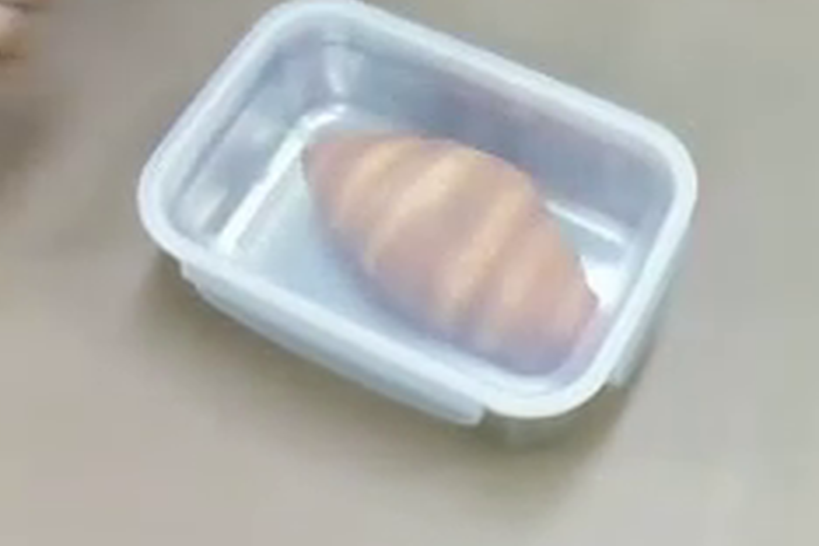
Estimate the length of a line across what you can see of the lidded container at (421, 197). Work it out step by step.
Physical size ≈ 19.8 cm
Edge pixels: (184, 113), (653, 317)
Size in pixels = sqrt((653 - 184)^2 + (317 - 113)^2) = 511 px
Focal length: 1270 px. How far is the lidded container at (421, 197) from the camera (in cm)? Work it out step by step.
Depth = focal length * physical size / size in pixels = 1270 * 19.8 / 511 = 49.2 cm
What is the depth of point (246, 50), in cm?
49.5
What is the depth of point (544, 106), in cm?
49.3
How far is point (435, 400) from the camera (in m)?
0.46
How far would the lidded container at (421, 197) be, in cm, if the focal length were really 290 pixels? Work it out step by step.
Depth = focal length * physical size / size in pixels = 290 * 19.8 / 511 = 11.2 cm
